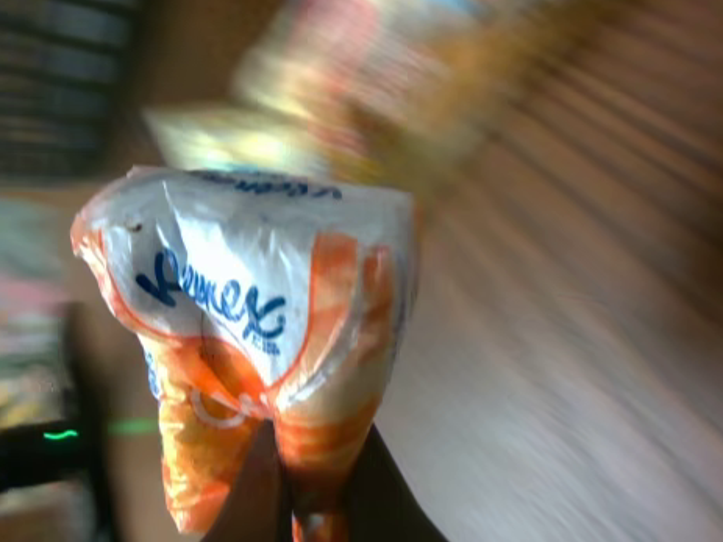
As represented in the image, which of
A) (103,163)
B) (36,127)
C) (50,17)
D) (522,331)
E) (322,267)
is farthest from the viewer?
(103,163)

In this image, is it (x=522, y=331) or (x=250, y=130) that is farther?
(x=250, y=130)

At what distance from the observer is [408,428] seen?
206mm

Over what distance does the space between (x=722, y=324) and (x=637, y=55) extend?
0.257ft

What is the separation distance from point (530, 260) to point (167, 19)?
1.334ft

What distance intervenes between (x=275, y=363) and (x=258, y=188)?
0.095 ft

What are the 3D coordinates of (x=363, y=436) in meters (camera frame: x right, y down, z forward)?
(0.000, 0.025, 0.077)

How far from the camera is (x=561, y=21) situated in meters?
0.172

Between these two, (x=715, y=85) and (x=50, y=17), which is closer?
(x=715, y=85)

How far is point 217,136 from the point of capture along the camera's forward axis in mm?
233

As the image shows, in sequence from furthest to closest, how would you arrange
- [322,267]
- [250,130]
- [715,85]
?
[250,130] → [715,85] → [322,267]

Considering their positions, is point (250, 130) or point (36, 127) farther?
point (36, 127)

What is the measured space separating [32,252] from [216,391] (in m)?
1.074

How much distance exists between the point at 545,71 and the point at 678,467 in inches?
4.89

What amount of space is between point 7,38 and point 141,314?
16.74 inches

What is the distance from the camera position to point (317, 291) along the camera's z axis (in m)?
0.070

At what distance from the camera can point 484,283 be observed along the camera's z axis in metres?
0.186

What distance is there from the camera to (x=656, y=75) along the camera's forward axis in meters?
0.152

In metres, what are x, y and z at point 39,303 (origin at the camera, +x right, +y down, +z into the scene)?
(-0.683, 0.070, 1.003)

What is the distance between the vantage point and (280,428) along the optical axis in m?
0.075

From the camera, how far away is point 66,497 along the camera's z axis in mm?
459

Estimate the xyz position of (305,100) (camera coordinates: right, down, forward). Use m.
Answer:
(-0.025, -0.076, 0.224)

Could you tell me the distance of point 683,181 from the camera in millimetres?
145
